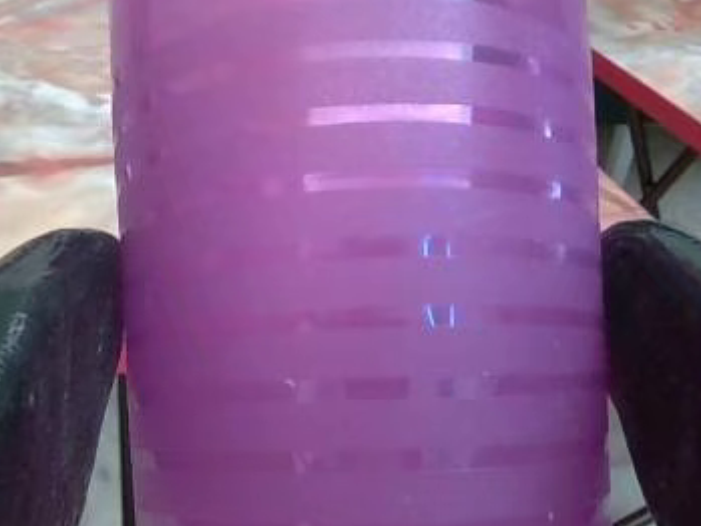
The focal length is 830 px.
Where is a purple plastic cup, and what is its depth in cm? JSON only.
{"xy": [358, 171], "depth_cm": 8.2}
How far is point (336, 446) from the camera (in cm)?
7.9
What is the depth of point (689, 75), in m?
0.573
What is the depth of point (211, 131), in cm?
8.8
